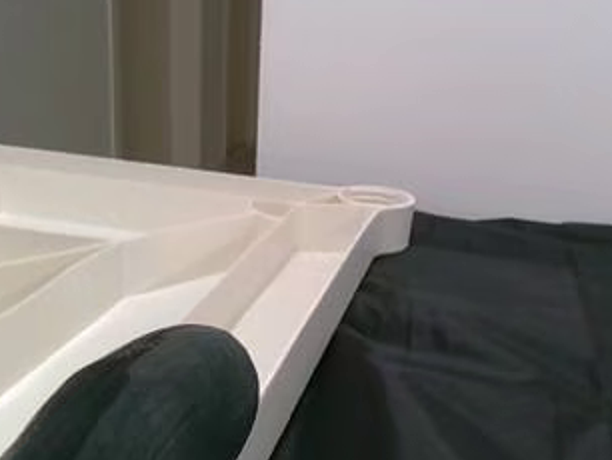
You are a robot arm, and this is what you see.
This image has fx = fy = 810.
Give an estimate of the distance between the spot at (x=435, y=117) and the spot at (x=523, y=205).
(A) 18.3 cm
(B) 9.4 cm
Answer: B
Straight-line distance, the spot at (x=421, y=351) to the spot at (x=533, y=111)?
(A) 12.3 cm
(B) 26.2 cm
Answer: B
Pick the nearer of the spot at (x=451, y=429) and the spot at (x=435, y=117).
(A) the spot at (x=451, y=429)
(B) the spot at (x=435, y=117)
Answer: A
